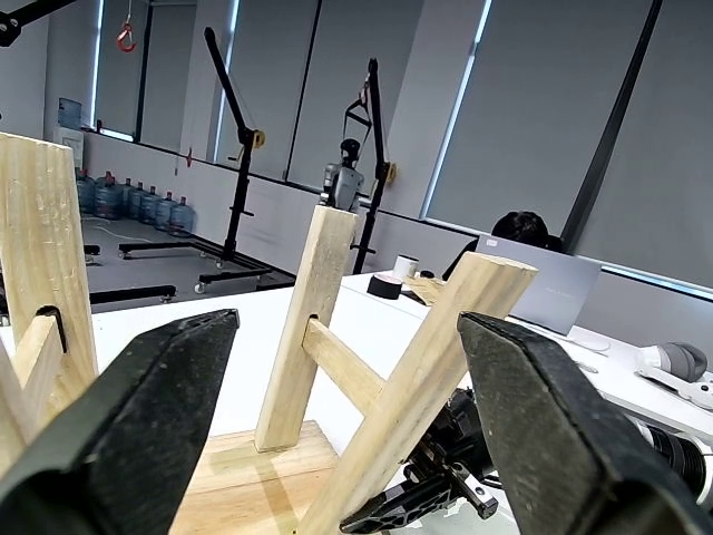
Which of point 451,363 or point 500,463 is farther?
point 451,363

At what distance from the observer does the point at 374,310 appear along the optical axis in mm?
781

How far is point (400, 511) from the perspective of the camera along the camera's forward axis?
0.217 m

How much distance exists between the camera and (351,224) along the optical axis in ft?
0.822

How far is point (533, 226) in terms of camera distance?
3.412 ft

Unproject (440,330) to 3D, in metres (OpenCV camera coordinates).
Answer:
(0.040, 0.019, 0.163)

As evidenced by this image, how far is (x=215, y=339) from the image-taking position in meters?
0.085

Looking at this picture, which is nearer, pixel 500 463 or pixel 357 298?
pixel 500 463

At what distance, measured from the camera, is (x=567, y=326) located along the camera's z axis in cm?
98.7

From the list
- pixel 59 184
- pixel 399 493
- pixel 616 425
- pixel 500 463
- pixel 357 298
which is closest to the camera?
pixel 616 425

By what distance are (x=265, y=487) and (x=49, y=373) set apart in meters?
0.173

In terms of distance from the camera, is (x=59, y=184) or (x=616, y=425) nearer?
(x=616, y=425)

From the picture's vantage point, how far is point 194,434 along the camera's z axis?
0.244 ft

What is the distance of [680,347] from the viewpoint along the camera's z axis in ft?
2.449

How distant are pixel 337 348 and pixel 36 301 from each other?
170mm

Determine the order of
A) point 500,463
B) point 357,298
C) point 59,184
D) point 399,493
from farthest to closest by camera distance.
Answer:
point 357,298, point 399,493, point 59,184, point 500,463

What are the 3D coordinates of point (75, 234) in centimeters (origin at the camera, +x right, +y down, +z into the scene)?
(-15.0, -3.0, 18.0)

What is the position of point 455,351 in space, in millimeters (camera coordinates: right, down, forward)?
(48, 30, 164)

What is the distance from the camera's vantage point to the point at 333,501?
207mm

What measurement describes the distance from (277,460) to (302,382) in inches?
2.78

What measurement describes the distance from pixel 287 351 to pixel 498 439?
21.5 cm

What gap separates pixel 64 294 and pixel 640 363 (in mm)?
1032

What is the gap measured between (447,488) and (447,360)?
119mm
